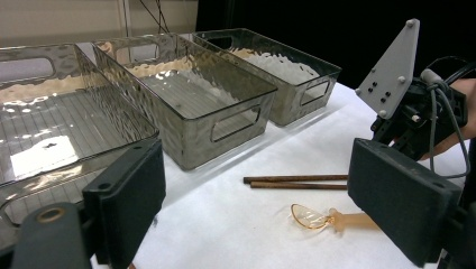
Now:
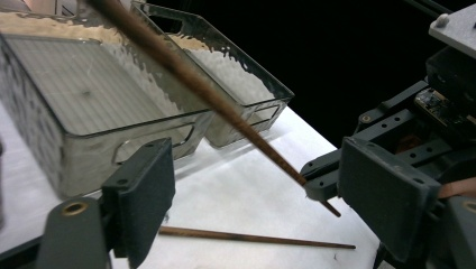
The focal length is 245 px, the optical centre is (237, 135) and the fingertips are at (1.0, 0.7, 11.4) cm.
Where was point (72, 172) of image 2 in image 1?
[189, 149]
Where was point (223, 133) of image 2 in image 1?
[285, 114]
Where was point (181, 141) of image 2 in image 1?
[253, 122]
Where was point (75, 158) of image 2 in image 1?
[190, 138]
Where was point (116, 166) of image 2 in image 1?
[212, 144]
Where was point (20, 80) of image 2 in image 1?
[149, 98]
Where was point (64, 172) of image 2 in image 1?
[184, 149]
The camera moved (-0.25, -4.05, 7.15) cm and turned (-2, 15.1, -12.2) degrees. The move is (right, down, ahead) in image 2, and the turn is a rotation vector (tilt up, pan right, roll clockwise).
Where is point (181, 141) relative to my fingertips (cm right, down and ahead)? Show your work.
Match in image 1: (253, 122)
Lens distortion: small
Without the rotation = (253, 122) rotated by (2, -15.1, 12.2) degrees = (192, 110)
Shift in y = 110 − 141 = -31 px
Pixels from centre = 110 − 135 = -25 px
Depth = (focal length × move down − pixels from centre × move ahead) / shift = (245 × (-4.05) − (-25) × 7.15) / (-31) = (-992.25 − (-178.75)) / (-31) = -813.5 / (-31) = 26.2 cm
Right of the camera = (x − centre x) × depth / focal length = (181 − 237) × 26.2 / 245 = -6.0 cm
Down from the camera = (y − centre y) × depth / focal length = (141 − 135) × 26.2 / 245 = 0.6 cm
From the fingertips = (right, down, depth) − fingertips = (-6.0, 0.6, 26.2) − (1.0, 0.7, 11.4) = (-7.0, -0.1, 14.8) cm
Would the fingertips close on that exact spot? no
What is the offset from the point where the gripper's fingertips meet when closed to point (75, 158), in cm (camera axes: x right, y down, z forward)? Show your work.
Match in image 1: (190, 138)
Lens distortion: small
Without the rotation = (190, 138) rotated by (2, -15.1, 12.2) degrees = (120, 111)
Shift in y = 111 − 158 = -47 px
Pixels from centre = 111 − 135 = -24 px
Depth = (focal length × move down − pixels from centre × move ahead) / shift = (245 × (-4.05) − (-24) × 7.15) / (-47) = (-992.25 − (-171.6)) / (-47) = -820.65 / (-47) = 17.5 cm
Right of the camera ≈ -11.8 cm
Down from the camera ≈ 1.7 cm
From the fingertips = (right, down, depth) − fingertips = (-11.8, 1.7, 17.5) − (1.0, 0.7, 11.4) = (-12.8, 1.0, 6.1) cm
Would the fingertips close on that exact spot? no
